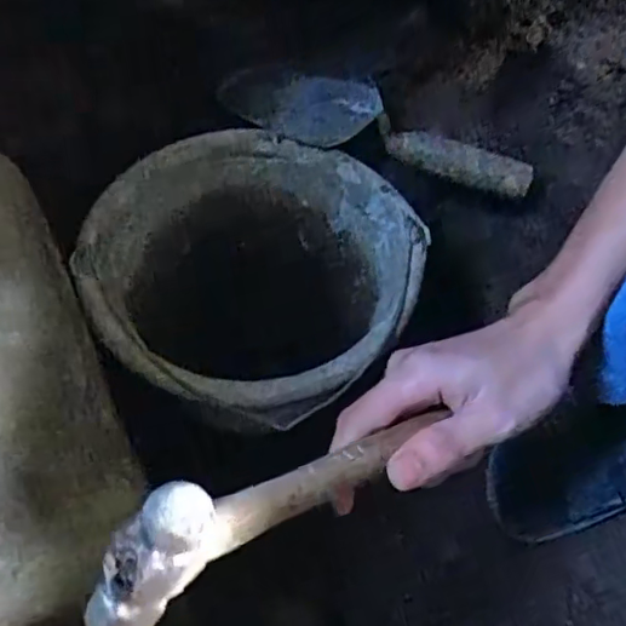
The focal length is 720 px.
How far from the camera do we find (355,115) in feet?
1.959

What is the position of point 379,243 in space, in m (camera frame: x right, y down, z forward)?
(0.055, -0.057, 0.591)

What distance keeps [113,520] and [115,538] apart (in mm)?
222

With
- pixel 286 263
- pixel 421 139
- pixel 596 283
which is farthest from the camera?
pixel 286 263

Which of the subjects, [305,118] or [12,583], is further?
[305,118]

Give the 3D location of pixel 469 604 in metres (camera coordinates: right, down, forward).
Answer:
(0.127, 0.237, 0.584)

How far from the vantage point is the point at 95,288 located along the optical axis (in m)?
0.512

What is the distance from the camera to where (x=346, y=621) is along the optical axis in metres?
0.581

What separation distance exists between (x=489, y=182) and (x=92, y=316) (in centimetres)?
35.6

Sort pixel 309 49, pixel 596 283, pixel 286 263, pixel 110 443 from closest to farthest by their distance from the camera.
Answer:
pixel 596 283, pixel 110 443, pixel 309 49, pixel 286 263

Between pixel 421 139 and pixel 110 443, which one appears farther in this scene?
pixel 421 139

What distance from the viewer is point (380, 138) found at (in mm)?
615

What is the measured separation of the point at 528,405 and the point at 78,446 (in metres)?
0.255

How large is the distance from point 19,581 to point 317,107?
413 mm

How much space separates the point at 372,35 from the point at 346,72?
4.3 cm

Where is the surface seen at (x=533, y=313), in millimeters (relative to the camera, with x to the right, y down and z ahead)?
(118, 0, 384)

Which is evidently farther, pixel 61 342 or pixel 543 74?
pixel 543 74

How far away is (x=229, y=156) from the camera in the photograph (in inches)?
23.33

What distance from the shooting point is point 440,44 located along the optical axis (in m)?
0.595

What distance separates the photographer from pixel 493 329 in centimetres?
38.0

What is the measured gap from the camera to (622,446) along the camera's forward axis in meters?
0.541

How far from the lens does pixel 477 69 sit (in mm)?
630

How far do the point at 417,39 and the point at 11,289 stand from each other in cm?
38.0
